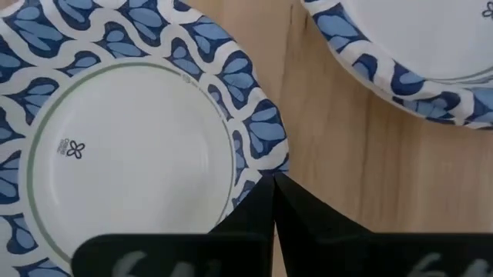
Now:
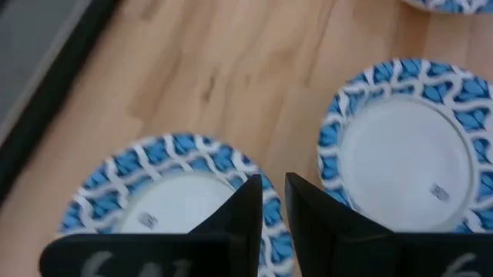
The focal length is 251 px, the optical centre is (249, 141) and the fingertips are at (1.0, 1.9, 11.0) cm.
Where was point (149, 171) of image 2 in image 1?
[43, 70]
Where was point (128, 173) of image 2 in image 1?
[5, 78]
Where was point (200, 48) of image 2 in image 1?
out of view
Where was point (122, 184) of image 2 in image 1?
[4, 96]
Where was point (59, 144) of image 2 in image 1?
out of view
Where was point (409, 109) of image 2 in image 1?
out of view
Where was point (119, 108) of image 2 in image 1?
out of view
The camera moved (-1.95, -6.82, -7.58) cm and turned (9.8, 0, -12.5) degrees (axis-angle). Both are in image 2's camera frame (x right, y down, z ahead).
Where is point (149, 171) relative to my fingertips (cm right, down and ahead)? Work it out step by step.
Same point in image 1: (43, 70)
Lens distortion: small
Corrected for the turn = (43, 70) rotated by (-9.8, 0, 12.5) degrees = (67, 74)
Disparity in y = 74 − 171 = -97 px
Pixels from centre = 74 − 141 = -67 px
Depth = (focal length × move down − pixels from centre × move ahead) ÷ disparity = (251 × (-6.82) − (-67) × (-7.58)) ÷ (-97) = (-1711.82 − 507.86) ÷ (-97) = -2219.68 ÷ (-97) = 22.9 cm
Right of the camera = (x − centre x) × depth ÷ focal length = (149 − 249) × 22.9 ÷ 251 = -9.1 cm
Down from the camera = (y − centre y) × depth ÷ focal length = (171 − 141) × 22.9 ÷ 251 = 2.7 cm
Offset = (right, down, depth) − fingertips = (-9.1, 2.7, 22.9) − (1.0, 1.9, 11.0) = (-10.1, 0.8, 11.9) cm
Between the fingers? no
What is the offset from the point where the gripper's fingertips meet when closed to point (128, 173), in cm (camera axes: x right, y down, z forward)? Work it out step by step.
Same point in image 1: (5, 78)
Lens distortion: small
Corrected for the turn = (5, 78) rotated by (-9.8, 0, 12.5) degrees = (30, 73)
Disparity in y = 73 − 173 = -100 px
Pixels from centre = 73 − 141 = -68 px
Depth = (focal length × move down − pixels from centre × move ahead) ÷ disparity = (251 × (-6.82) − (-68) × (-7.58)) ÷ (-100) = (-1711.82 − 515.44) ÷ (-100) = -2227.26 ÷ (-100) = 22.3 cm
Right of the camera = (x − centre x) × depth ÷ focal length = (128 − 249) × 22.3 ÷ 251 = -10.8 cm
Down from the camera = (y − centre y) × depth ÷ focal length = (173 − 141) × 22.3 ÷ 251 = 2.8 cm
Offset = (right, down, depth) − fingertips = (-10.8, 2.8, 22.3) − (1.0, 1.9, 11.0) = (-11.8, 0.9, 11.3) cm
Between the fingers? no
